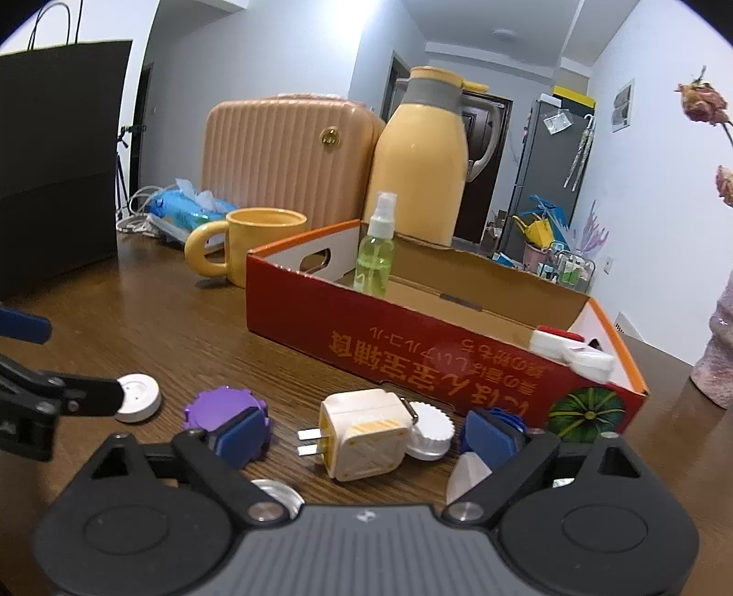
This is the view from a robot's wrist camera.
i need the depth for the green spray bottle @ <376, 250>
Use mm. approx. 297 millimetres
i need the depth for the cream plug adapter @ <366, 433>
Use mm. approx. 161 millimetres
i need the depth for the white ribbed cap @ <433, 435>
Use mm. approx. 195 millimetres
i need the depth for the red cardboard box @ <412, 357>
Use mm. approx. 234 millimetres
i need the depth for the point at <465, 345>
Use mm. approx. 214 millimetres
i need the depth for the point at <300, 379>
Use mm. approx. 248 millimetres
